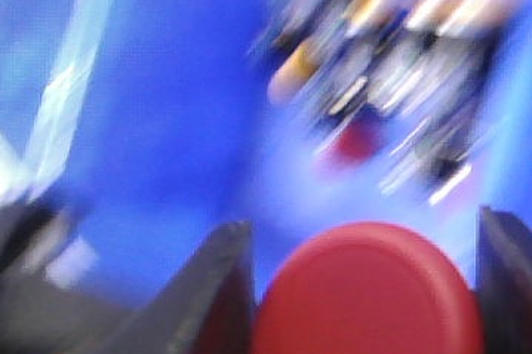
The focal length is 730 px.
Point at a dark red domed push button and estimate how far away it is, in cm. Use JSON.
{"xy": [366, 353], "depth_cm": 10.4}
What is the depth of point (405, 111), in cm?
46.6
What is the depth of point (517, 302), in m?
0.092
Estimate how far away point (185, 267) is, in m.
0.097
